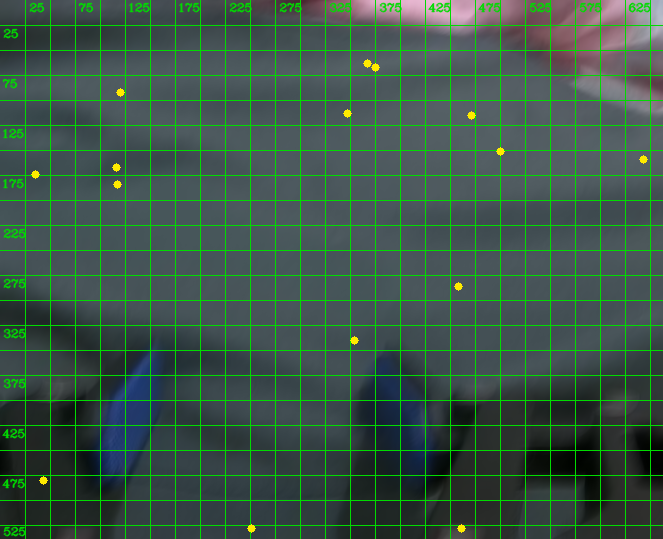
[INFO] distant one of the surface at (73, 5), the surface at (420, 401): the surface at (73, 5)
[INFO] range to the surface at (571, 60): 43.2 centimetres
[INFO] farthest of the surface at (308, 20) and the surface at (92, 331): the surface at (308, 20)
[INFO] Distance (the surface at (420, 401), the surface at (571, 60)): 39.8 centimetres
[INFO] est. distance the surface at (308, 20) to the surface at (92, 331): 25.8 centimetres
